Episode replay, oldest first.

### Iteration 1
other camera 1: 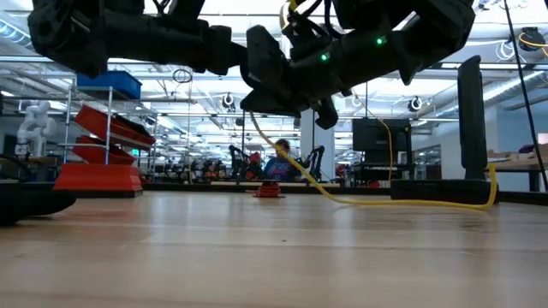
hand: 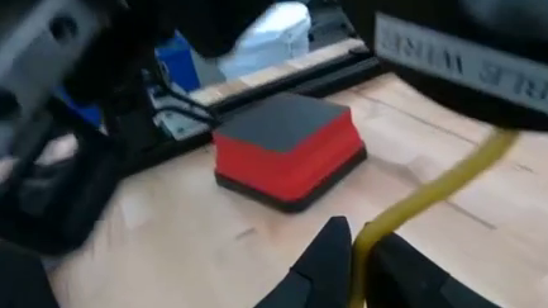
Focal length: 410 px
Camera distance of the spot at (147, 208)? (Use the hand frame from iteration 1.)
397 millimeters

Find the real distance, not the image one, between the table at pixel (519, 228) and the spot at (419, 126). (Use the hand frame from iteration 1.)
172 millimeters


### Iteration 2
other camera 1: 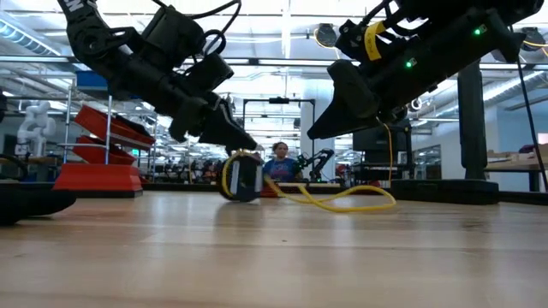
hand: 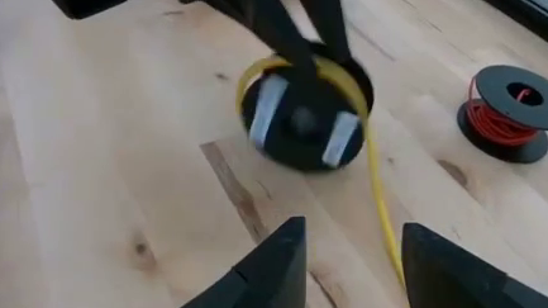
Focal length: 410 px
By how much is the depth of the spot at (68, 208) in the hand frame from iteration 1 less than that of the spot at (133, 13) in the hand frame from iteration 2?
257 millimeters

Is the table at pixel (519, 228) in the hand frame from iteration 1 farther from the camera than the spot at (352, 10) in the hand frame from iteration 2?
no

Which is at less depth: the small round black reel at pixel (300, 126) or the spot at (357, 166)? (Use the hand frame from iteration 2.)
the small round black reel at pixel (300, 126)

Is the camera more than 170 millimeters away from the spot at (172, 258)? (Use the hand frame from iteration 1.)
yes

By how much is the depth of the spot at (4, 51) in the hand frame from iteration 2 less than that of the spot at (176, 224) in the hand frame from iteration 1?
63 millimeters

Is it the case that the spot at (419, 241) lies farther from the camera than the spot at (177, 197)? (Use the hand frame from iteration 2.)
no

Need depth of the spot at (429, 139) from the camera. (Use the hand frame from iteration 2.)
270 millimeters

